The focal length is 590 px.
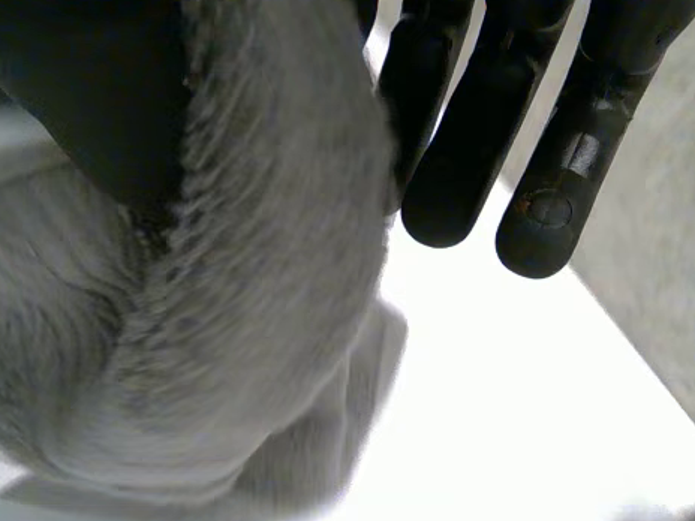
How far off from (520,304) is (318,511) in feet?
0.99

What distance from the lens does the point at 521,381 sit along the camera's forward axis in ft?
1.47

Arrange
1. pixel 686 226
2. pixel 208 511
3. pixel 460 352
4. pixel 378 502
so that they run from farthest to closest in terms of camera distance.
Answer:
pixel 686 226, pixel 460 352, pixel 378 502, pixel 208 511

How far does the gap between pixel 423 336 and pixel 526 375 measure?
110 mm

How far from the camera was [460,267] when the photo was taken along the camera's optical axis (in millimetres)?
486

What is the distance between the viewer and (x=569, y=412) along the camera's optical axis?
46.6 cm

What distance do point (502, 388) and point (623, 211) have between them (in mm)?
288

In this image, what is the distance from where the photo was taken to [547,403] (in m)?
0.45

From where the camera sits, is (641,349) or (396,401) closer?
(396,401)

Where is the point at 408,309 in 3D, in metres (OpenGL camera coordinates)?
(0.042, -0.034, -0.409)

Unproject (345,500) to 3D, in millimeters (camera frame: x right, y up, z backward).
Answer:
(-1, -118, -289)

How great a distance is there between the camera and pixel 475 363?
42.4 centimetres

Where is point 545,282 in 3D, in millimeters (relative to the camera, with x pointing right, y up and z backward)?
(196, -21, -581)

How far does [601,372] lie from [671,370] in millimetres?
134

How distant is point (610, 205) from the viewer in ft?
2.00

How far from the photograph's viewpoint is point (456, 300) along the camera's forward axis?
1.489 ft

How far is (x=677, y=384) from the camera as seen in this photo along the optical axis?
62.0 cm

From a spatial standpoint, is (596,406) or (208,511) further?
(596,406)

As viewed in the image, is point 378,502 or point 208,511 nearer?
point 208,511

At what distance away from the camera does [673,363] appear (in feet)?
2.02

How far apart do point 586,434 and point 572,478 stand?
0.06 m

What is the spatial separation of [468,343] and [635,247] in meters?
0.28

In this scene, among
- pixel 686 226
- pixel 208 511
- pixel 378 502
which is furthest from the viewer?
pixel 686 226
